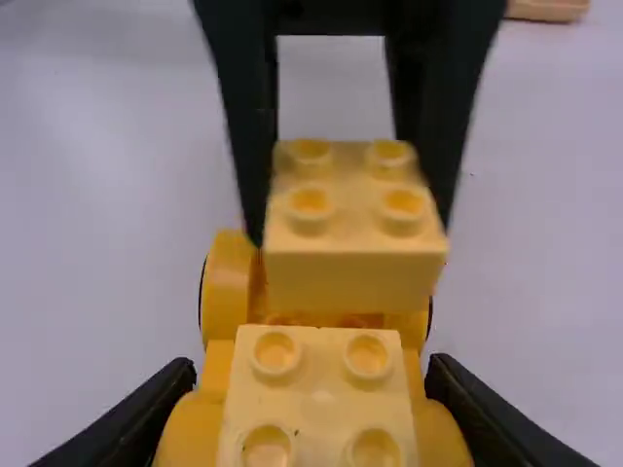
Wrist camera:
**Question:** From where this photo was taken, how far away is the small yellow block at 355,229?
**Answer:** About 74mm.

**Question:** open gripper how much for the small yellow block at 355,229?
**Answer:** About 34mm.

